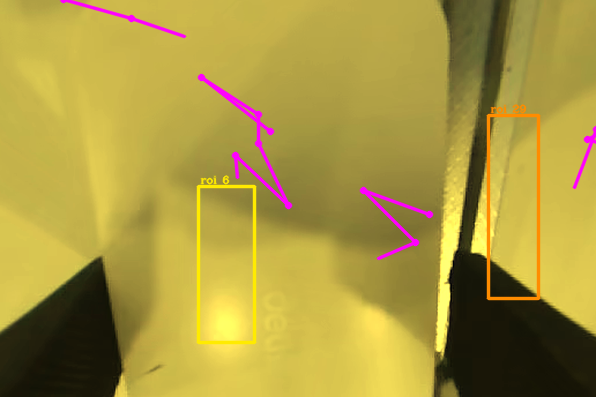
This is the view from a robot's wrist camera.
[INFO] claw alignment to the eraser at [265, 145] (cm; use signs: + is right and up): -0.3, +3.6
